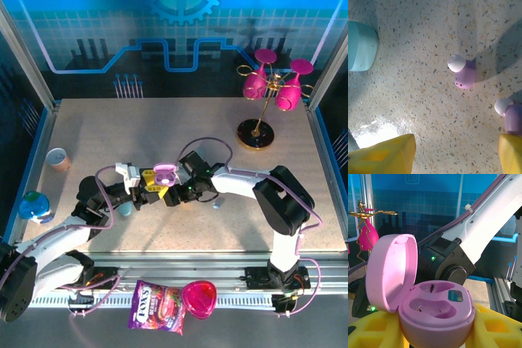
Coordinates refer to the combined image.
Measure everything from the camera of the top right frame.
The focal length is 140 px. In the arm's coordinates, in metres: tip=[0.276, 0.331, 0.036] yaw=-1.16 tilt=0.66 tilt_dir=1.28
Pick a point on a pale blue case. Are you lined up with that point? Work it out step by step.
Pale blue case: pixel (357, 45)
Spot straight below the gripper: (472, 129)
Gap right in the image: about -0.124 m
Gap up in the image: about 0.079 m
Image right, in the arm's axes = (cos(yaw), sin(yaw)) = (cos(-1.16), sin(-1.16)) = (0.399, -0.917)
Image up, in the arm's axes = (-sin(yaw), cos(yaw)) = (0.917, 0.399)
Move = gap right * image right + gap up * image up = -0.124 * (0.399, -0.917) + 0.079 * (0.917, 0.399) = (0.023, 0.145) m
New position = tip + move = (0.276, 0.331) + (0.023, 0.145) = (0.299, 0.476) m
Distance to move = sqrt(0.023^2 + 0.145^2) = 0.147 m
Lined up (within 0.02 m)? 0.147 >= 0.02, so no
